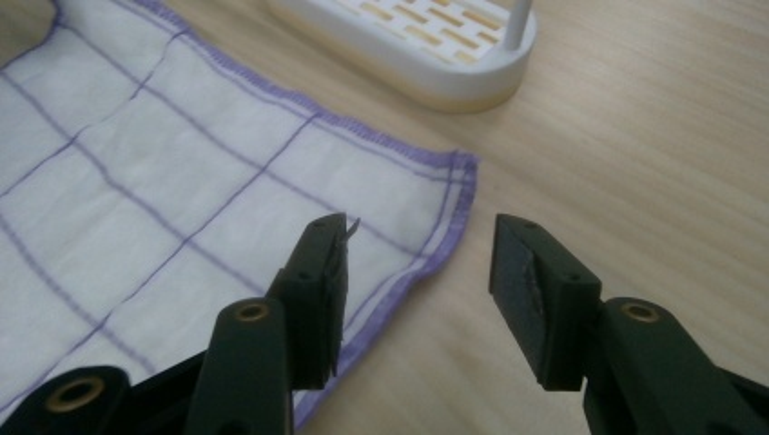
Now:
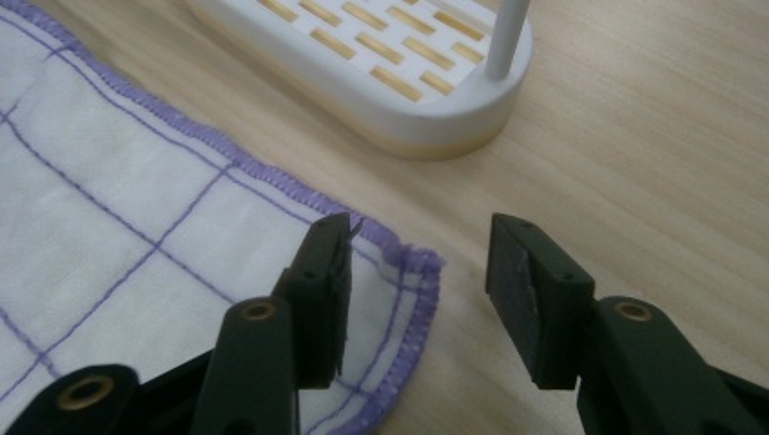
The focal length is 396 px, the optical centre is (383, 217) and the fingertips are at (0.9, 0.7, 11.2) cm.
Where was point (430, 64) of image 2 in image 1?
[461, 46]
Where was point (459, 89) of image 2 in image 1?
[483, 60]
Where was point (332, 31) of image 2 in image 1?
[387, 24]
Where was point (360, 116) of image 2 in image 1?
[410, 79]
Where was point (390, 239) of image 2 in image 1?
[438, 157]
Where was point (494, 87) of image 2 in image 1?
[509, 55]
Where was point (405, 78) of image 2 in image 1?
[442, 55]
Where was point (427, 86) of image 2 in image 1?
[458, 59]
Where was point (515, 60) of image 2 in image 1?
[525, 37]
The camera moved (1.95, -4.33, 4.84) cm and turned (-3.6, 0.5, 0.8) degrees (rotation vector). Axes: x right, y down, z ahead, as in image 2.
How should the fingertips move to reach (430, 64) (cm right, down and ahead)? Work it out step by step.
Match in image 1: (461, 46)
Lens distortion: small
Corrected for the turn = (461, 46) rotated by (3.6, -0.5, -0.8) degrees = (457, 15)
Shift in y = 15 - 64 = -49 px
Pixels from centre = 15 - 217 = -202 px
Depth = (focal length * move down - pixels from centre * move ahead) / shift = (396 * (-4.33) - (-202) * 4.84) / (-49) = (-1714.68 - (-977.68)) / (-49) = -737 / (-49) = 15.0 cm
Right of the camera = (x - centre x) * depth / focal length = (430 - 383) * 15.0 / 396 = 1.8 cm
Down from the camera = (y - centre y) * depth / focal length = (64 - 217) * 15.0 / 396 = -5.8 cm
From the fingertips = (right, down, depth) - fingertips = (1.8, -5.8, 15.0) - (0.9, 0.7, 11.2) = (0.9, -6.5, 3.8) cm
Between the fingers? no
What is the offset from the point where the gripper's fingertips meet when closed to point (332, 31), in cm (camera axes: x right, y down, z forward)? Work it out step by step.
Match in image 1: (387, 24)
Lens distortion: small
Corrected for the turn = (387, 24) rotated by (3.6, -0.5, -0.8) degrees = (381, -8)
Shift in x = 381 - 332 = 49 px
Pixels from centre = 381 - 383 = -2 px
Depth = (focal length * move right - pixels from centre * move ahead) / shift = (396 * 1.95 - (-2) * 4.84) / 49 = (772.2 - (-9.68)) / 49 = 781.88 / 49 = 16.0 cm
Right of the camera = (x - centre x) * depth / focal length = (332 - 383) * 16.0 / 396 = -2.1 cm
Down from the camera = (y - centre y) * depth / focal length = (31 - 217) * 16.0 / 396 = -7.5 cm
From the fingertips = (right, down, depth) - fingertips = (-2.1, -7.5, 16.0) - (0.9, 0.7, 11.2) = (-3.0, -8.2, 4.8) cm
Between the fingers? no
